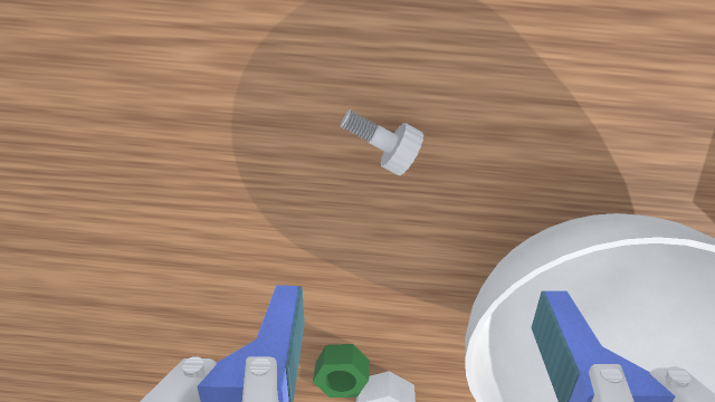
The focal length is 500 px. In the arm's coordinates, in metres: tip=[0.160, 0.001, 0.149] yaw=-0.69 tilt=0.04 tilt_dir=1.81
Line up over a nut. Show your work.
Nut: pixel (341, 380)
Spot straight below the gripper: (406, 149)
Gap right in the image ≈ -0.033 m
Gap up in the image ≈ -0.180 m
Image right, in the arm's axes = (cos(yaw), sin(yaw)) = (cos(-0.69), sin(-0.69)) = (0.771, -0.637)
Image up, in the arm's axes = (-sin(yaw), cos(yaw)) = (0.637, 0.771)
Move = gap right · image right + gap up · image up = -0.033 · (0.771, -0.637) + (-0.180) · (0.637, 0.771) = (-0.140, -0.118) m
Target = tip + move = (0.160, 0.001) + (-0.140, -0.118) = (0.020, -0.117) m
Distance to move = √((-0.140)² + (-0.118)²) = 0.183 m
Lined up before moving (within 0.02 m)? 0.183 ≥ 0.02, so no
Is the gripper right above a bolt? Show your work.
Bolt: pixel (392, 144)
Spot straight below the gripper: (406, 149)
Gap right in the image ≈ -0.007 m
Gap up in the image ≈ -0.001 m
Image right, in the arm's axes = (cos(yaw), sin(yaw)) = (cos(-0.69), sin(-0.69)) = (0.771, -0.637)
Image up, in the arm's axes = (-sin(yaw), cos(yaw)) = (0.637, 0.771)
Move = gap right · image right + gap up · image up = -0.007 · (0.771, -0.637) + (-0.001) · (0.637, 0.771) = (-0.006, 0.004) m
Target = tip + move = (0.160, 0.001) + (-0.006, 0.004) = (0.154, 0.005) m
Distance to move = √((-0.006)² + 0.004²) = 0.007 m
Lined up (within 0.02 m)? 0.007 < 0.02, so yes
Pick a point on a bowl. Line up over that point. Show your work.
Bowl: pixel (611, 292)
Spot straight below the gripper: (406, 149)
Gap right in the image ≈ 0.126 m
Gap up in the image ≈ -0.097 m
Image right, in the arm's axes = (cos(yaw), sin(yaw)) = (cos(-0.69), sin(-0.69)) = (0.771, -0.637)
Image up, in the arm's axes = (-sin(yaw), cos(yaw)) = (0.637, 0.771)
Move = gap right · image right + gap up · image up = 0.126 · (0.771, -0.637) + (-0.097) · (0.637, 0.771) = (0.035, -0.155) m
Target = tip + move = (0.160, 0.001) + (0.035, -0.155) = (0.195, -0.154) m
Distance to move = √(0.035² + (-0.155)²) = 0.159 m
Lined up before moving (within 0.02 m)? 0.159 ≥ 0.02, so no
